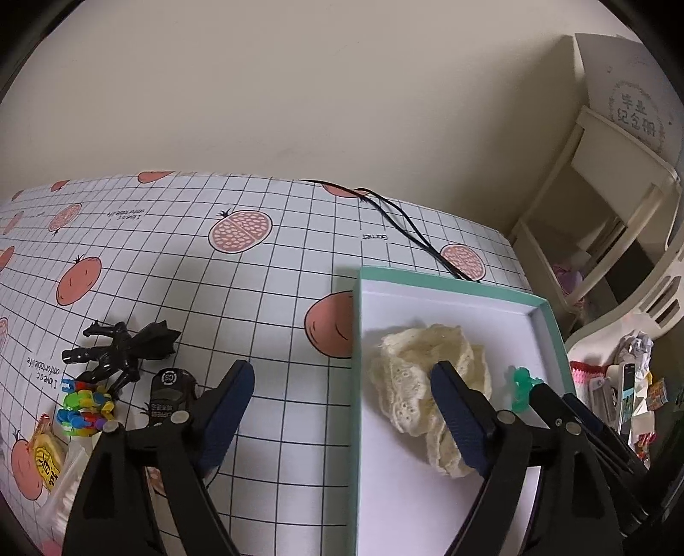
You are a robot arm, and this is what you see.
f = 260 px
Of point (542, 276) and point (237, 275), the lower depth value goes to point (237, 275).
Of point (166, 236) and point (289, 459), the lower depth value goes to point (289, 459).
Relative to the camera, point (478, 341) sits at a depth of 220 mm.
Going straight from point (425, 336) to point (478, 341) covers 71 mm.
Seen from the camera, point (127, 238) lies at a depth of 216 mm.
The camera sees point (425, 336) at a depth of 193 mm.
